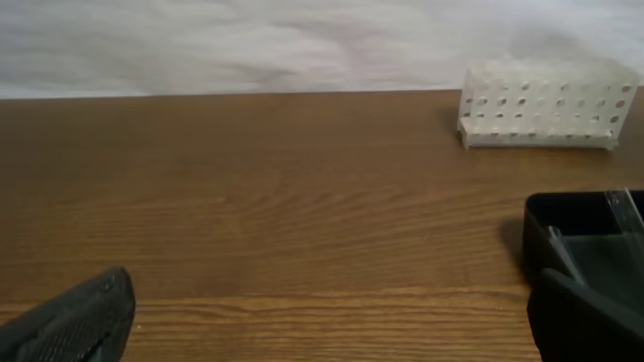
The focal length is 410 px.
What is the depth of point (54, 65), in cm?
60.9
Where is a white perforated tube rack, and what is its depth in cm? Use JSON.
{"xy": [546, 103], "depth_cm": 45.9}
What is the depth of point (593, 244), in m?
0.344
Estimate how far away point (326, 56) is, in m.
0.612
